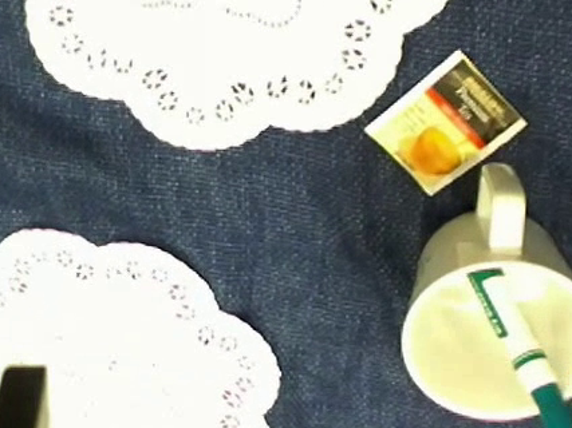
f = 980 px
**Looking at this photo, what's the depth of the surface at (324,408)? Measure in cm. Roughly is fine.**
About 65 centimetres from the camera.

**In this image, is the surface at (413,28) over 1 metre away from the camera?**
no

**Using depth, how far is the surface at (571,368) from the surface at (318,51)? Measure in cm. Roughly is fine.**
Estimated: 22 centimetres.

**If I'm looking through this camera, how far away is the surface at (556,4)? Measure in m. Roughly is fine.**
Around 0.54 metres.

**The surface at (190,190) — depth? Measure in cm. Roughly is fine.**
Roughly 59 centimetres from the viewpoint.

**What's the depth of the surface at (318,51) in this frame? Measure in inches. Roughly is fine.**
That's 22 inches.

